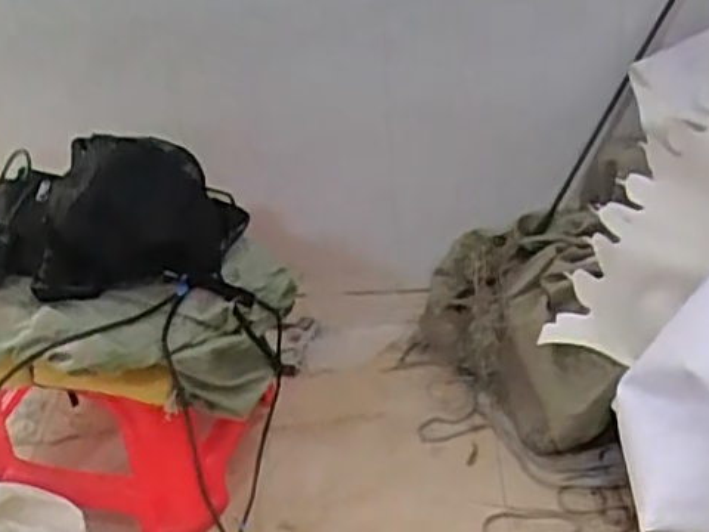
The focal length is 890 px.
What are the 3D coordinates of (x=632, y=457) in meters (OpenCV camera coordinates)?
(0.300, 0.207, 0.973)

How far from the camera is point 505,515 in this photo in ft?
3.446

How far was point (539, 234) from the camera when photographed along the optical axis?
1.340 m

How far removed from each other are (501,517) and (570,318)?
10.00 inches

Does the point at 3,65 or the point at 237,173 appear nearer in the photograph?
the point at 3,65

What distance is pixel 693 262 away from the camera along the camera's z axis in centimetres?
120.2

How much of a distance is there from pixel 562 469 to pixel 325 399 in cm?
31.7

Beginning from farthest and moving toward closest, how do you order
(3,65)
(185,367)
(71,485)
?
(3,65), (71,485), (185,367)

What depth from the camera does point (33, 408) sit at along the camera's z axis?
118.6 cm

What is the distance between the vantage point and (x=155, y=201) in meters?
0.842

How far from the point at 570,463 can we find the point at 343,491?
0.945 ft

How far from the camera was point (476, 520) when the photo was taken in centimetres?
105.0

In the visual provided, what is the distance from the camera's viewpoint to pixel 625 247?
117.2 centimetres

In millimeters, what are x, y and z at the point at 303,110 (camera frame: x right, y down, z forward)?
(-59, -180, 1021)

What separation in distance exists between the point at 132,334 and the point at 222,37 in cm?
29.4

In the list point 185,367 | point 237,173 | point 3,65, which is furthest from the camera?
point 237,173

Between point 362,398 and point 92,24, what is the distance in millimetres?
593

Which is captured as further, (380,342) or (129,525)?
(380,342)

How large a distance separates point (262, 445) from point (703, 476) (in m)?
0.511

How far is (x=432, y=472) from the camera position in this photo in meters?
1.112

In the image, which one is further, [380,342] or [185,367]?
[380,342]

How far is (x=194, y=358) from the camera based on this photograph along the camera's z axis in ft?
2.889

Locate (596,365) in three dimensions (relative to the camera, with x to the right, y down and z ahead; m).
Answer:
(0.293, 0.121, 1.090)
